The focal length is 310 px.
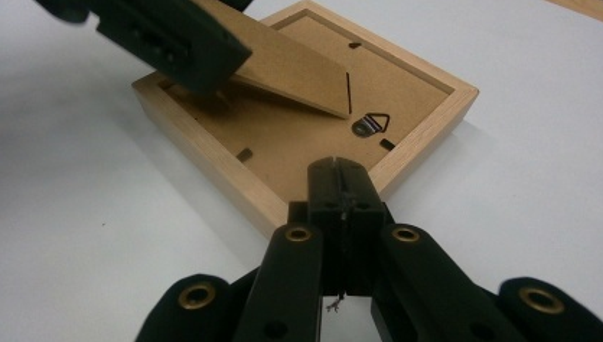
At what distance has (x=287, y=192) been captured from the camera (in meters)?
0.120

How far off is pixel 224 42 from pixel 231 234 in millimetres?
81

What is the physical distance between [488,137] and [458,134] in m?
0.017

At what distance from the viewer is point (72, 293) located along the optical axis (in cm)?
12.3

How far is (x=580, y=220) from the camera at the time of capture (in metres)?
0.147

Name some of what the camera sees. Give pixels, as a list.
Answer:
- hanger [371,124]

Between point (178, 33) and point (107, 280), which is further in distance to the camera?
point (107, 280)

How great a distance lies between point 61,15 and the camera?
8.4 centimetres

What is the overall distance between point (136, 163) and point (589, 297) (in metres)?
0.212

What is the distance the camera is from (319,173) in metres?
0.093

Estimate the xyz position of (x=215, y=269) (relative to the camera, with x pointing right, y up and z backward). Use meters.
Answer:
(-0.036, -0.041, -0.130)

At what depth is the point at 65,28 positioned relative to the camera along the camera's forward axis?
0.743 ft

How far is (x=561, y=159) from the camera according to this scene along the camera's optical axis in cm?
16.8

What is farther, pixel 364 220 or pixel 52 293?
pixel 52 293

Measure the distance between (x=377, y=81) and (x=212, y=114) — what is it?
0.275ft

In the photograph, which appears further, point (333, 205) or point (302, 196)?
point (302, 196)

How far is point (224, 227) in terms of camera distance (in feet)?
0.463

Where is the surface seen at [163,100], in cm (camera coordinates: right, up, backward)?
(-6.4, 3.3, -14.5)
